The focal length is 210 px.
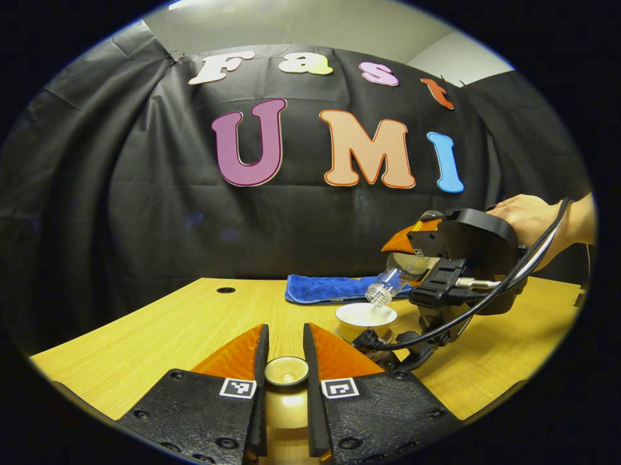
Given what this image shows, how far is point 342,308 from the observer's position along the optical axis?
11.01 inches

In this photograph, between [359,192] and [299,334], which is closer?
[299,334]

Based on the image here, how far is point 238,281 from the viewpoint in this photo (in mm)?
618

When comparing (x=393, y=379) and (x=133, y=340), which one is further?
(x=133, y=340)

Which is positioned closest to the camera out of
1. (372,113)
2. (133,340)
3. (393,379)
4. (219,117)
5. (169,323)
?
(393,379)

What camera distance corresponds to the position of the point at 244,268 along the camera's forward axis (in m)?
0.639

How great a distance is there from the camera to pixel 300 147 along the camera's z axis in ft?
2.038

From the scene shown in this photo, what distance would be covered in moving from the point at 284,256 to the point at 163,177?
51.4cm

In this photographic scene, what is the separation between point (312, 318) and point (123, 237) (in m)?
0.615

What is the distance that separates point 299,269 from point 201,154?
56.1cm

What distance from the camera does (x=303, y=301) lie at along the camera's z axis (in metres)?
0.424

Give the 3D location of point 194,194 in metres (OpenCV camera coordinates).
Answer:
(-0.382, -0.147, 0.599)

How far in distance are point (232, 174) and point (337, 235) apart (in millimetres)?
403

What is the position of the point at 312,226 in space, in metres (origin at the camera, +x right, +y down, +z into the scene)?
(0.007, -0.022, 0.645)

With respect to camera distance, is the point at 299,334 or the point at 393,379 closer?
the point at 393,379

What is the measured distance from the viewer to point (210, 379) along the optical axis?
5.9 centimetres

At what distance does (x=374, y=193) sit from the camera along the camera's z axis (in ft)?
2.132

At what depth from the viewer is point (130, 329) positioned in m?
0.199

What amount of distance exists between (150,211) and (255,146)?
1.374 feet

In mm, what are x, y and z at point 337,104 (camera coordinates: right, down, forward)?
(118, -535, 627)

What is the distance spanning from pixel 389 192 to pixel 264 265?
497 mm

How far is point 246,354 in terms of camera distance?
9.4 centimetres

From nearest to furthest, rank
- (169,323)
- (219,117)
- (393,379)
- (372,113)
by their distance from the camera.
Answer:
1. (393,379)
2. (169,323)
3. (219,117)
4. (372,113)
